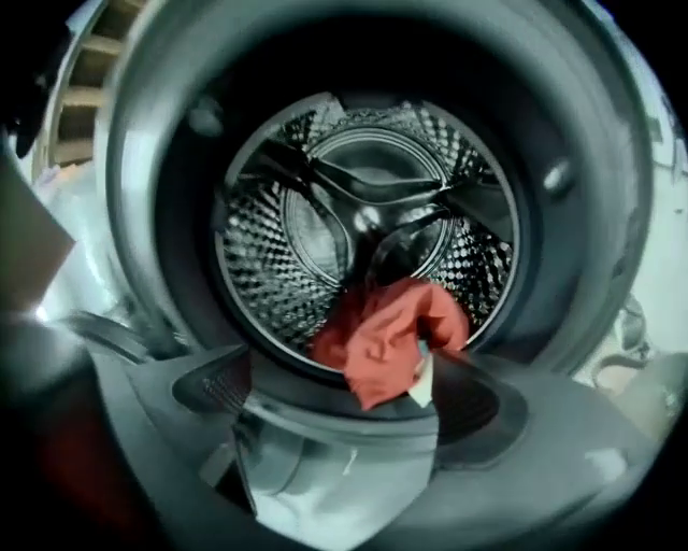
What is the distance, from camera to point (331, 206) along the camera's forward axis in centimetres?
45.8

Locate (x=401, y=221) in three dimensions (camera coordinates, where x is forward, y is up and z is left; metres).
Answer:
(0.443, 0.144, -0.167)

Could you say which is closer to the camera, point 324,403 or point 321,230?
point 324,403

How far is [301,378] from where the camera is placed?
0.21 m

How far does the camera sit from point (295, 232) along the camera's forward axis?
0.51 meters

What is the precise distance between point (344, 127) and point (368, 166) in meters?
0.12

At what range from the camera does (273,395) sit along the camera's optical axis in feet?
0.57

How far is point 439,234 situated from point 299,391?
1.638 ft

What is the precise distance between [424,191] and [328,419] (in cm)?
51.7

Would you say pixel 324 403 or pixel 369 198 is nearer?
pixel 324 403

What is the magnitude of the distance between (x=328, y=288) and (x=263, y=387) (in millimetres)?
374

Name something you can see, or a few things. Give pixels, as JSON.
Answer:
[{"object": "red garment", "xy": [386, 329]}]

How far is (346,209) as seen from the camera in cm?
45.7

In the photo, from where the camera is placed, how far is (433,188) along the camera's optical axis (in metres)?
0.37

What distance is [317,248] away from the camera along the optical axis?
0.53 meters

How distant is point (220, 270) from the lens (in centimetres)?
18.5

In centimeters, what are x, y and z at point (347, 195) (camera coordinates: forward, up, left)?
(42.9, 21.1, -1.2)

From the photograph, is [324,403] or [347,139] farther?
[347,139]
